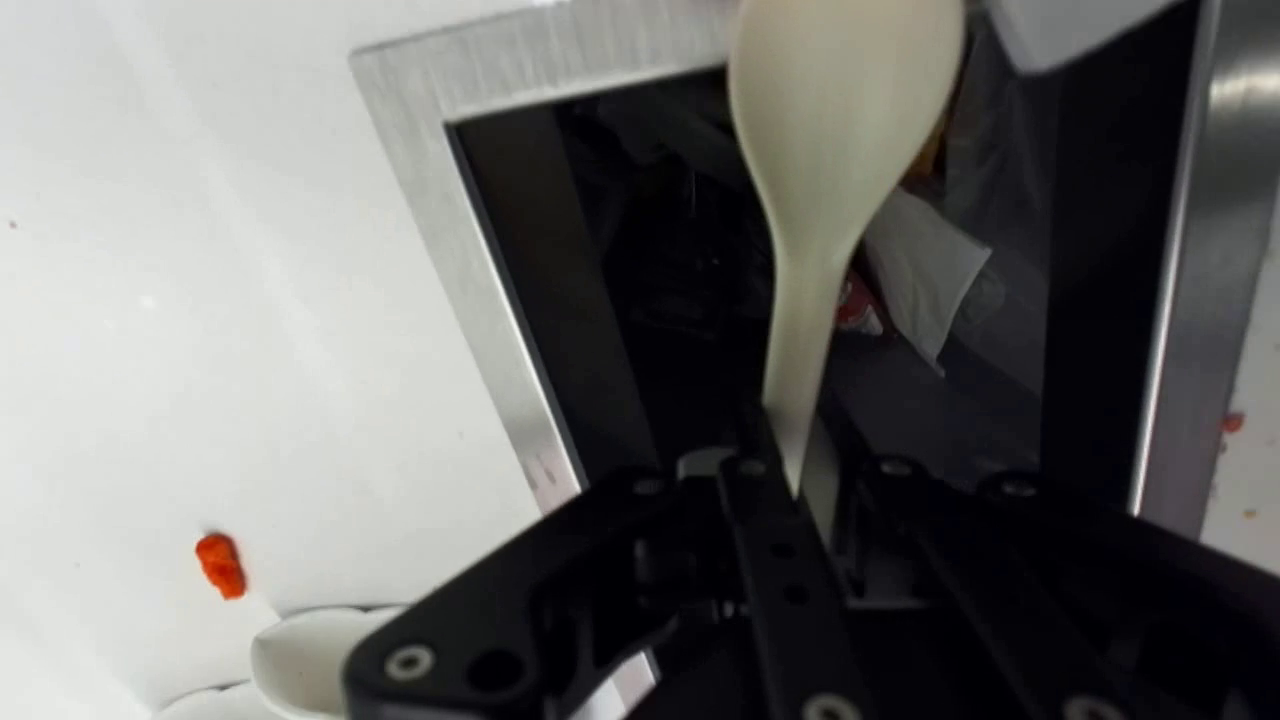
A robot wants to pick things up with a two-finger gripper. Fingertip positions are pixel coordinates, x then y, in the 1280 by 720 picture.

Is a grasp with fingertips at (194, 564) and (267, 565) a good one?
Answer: Yes

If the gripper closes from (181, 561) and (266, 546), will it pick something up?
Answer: Yes

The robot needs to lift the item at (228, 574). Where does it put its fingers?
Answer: [[190, 561], [269, 567]]

